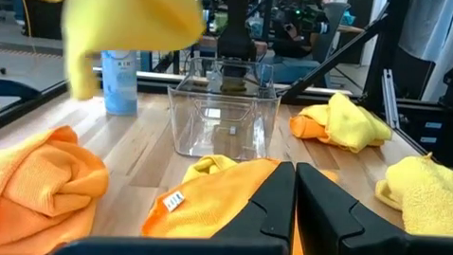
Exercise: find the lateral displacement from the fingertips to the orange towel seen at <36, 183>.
239 millimeters left
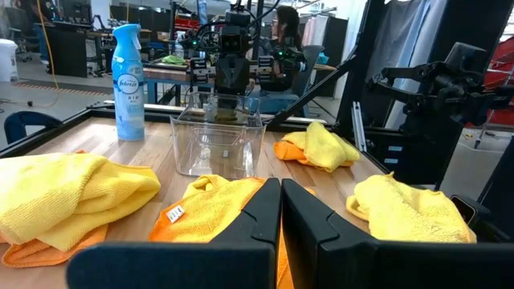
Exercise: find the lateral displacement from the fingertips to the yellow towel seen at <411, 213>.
179 millimeters right
